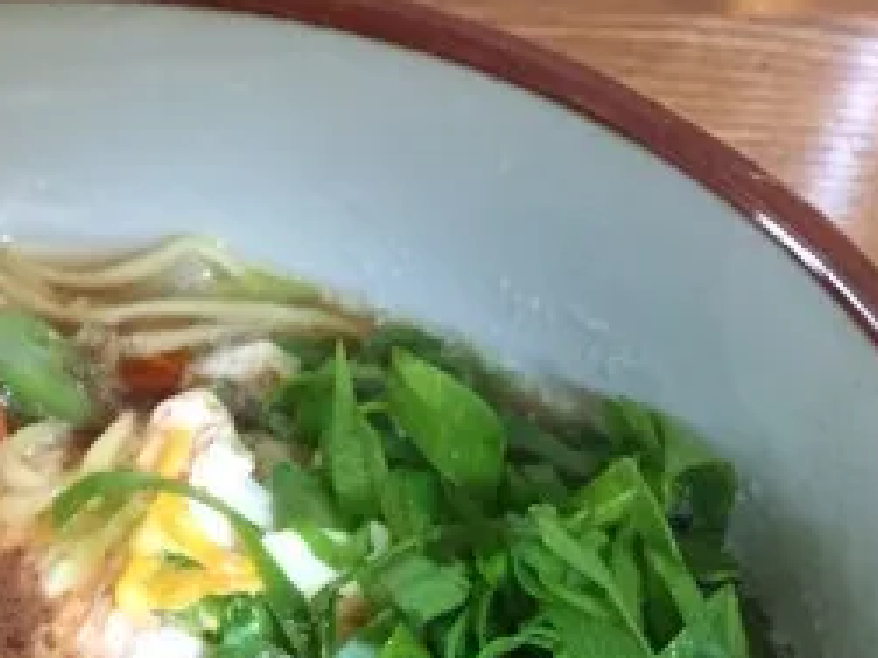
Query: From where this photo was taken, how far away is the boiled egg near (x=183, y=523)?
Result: 13.9 inches, roughly.
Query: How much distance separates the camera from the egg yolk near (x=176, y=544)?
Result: About 13.9 inches from the camera.
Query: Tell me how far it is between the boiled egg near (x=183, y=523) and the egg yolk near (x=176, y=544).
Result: 0.1 inches or so.
